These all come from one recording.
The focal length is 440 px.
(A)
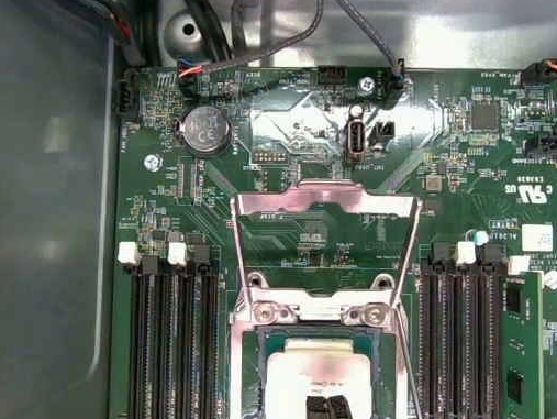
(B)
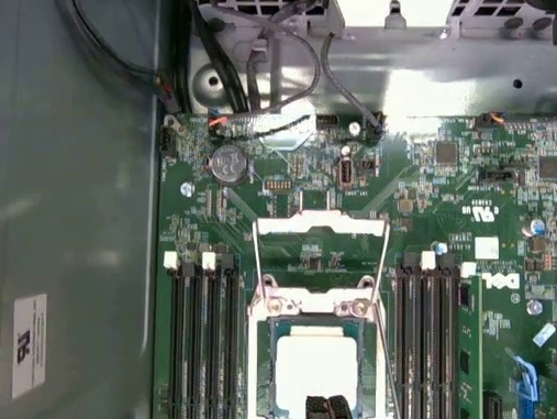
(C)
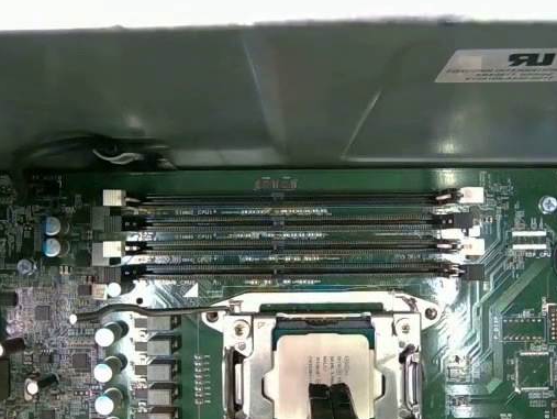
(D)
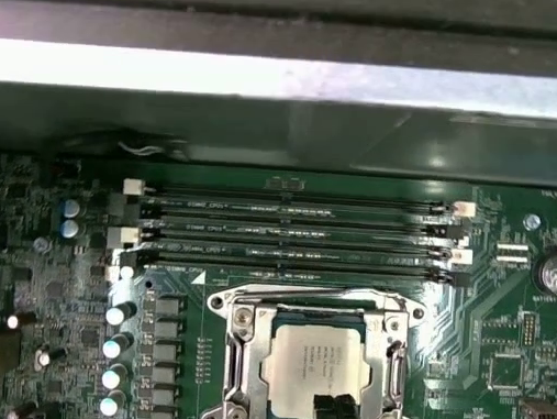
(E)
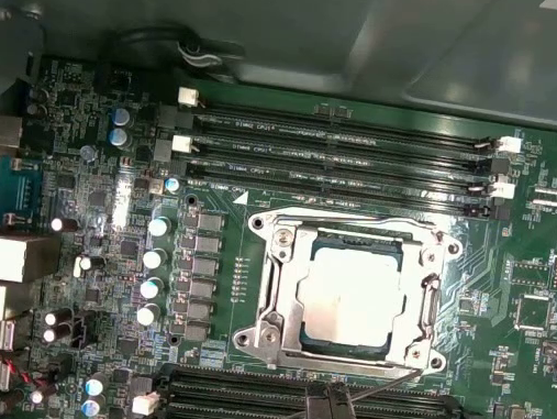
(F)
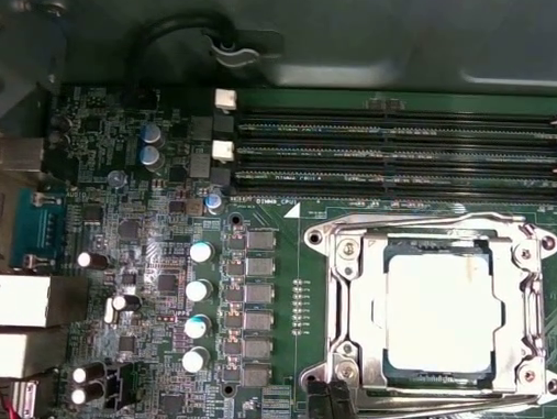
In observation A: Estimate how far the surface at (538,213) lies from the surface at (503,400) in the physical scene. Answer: approx. 8.0 centimetres
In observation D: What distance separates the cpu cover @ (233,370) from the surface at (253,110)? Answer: approx. 12.7 centimetres
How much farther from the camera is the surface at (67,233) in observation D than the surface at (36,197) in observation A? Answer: 5.0 centimetres
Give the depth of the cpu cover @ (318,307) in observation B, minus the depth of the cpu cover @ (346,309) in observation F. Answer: 6.9 centimetres
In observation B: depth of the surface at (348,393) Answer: approx. 22.5 centimetres
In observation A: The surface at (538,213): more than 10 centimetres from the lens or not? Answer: yep
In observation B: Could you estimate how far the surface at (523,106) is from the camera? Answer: approx. 25.6 centimetres
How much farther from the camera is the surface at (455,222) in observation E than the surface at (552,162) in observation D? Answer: 5.4 centimetres
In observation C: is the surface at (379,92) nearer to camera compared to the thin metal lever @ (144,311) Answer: yep
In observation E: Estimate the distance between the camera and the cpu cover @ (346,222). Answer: approx. 20.2 centimetres
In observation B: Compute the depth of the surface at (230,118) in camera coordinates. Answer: approx. 23.6 centimetres
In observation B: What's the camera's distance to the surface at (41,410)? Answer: approx. 14.5 centimetres
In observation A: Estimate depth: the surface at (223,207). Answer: approx. 19.3 centimetres
